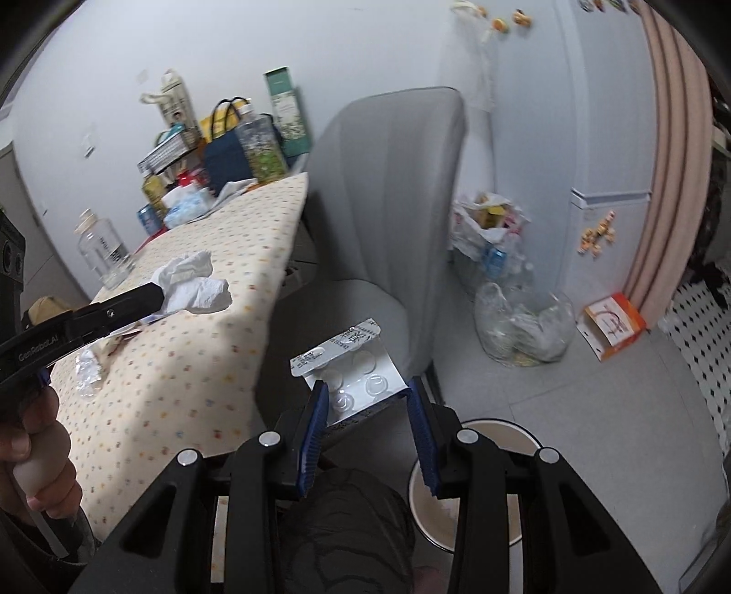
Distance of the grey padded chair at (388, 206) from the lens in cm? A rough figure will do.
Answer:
54 cm
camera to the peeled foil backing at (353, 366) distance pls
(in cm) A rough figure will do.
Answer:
12 cm
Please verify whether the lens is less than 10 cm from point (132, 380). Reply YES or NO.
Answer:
NO
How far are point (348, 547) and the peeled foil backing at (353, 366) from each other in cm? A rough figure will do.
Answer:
25 cm
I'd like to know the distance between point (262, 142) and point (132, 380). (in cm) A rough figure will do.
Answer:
59 cm
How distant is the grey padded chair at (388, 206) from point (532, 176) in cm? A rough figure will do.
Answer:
63 cm
